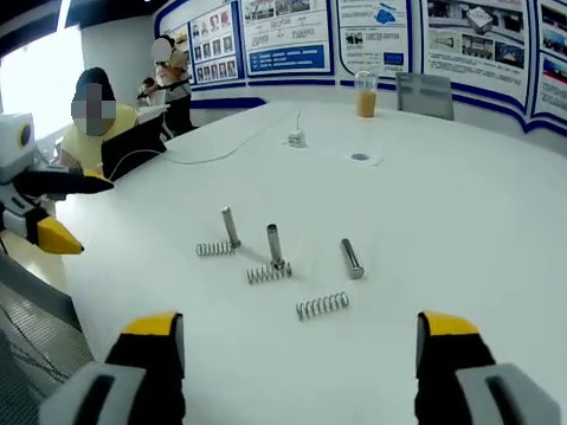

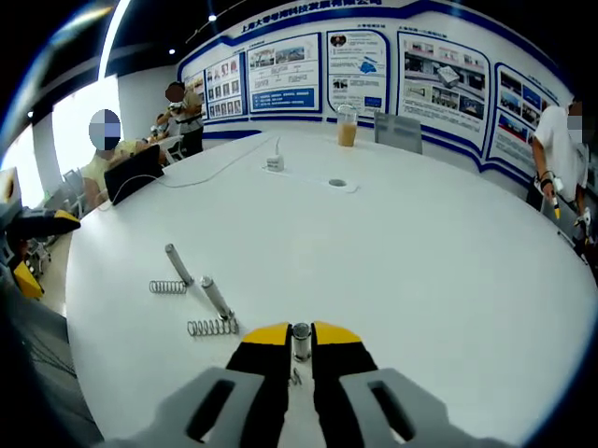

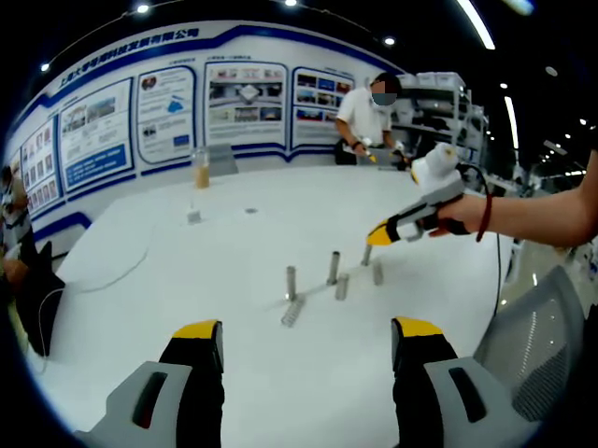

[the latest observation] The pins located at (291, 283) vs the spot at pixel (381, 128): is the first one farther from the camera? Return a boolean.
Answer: false
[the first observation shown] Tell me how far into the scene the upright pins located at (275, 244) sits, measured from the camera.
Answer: Its depth is about 273 mm.
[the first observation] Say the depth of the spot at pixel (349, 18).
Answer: It's roughly 1658 mm from the lens.
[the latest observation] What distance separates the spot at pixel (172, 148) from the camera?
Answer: About 1636 mm.
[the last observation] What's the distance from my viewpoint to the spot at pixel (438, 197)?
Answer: Maybe 220 mm.
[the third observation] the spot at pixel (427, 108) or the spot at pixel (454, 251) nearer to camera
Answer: The spot at pixel (454, 251) is nearer.
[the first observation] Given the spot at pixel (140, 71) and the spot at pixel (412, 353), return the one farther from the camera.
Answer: Farther: the spot at pixel (140, 71)
